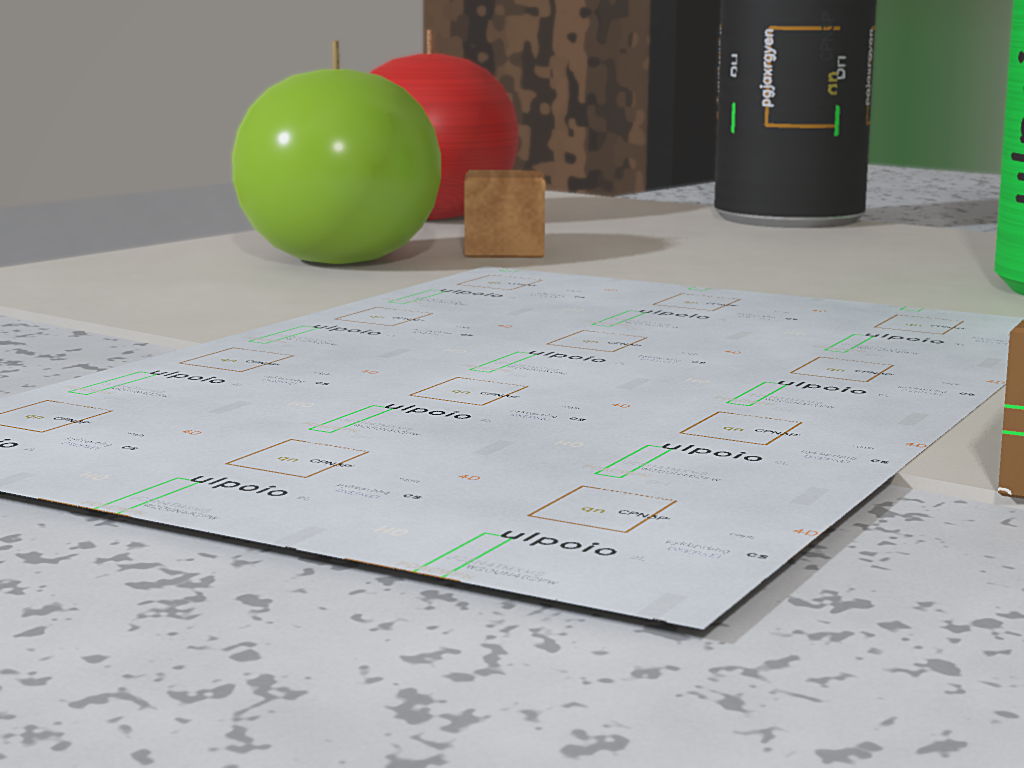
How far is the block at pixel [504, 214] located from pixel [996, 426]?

About 27.6 cm

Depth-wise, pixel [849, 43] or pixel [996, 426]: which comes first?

Pixel [996, 426]

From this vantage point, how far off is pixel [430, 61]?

About 72.5 cm

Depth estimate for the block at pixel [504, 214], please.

About 64.3 cm

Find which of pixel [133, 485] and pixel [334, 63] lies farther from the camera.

Pixel [334, 63]

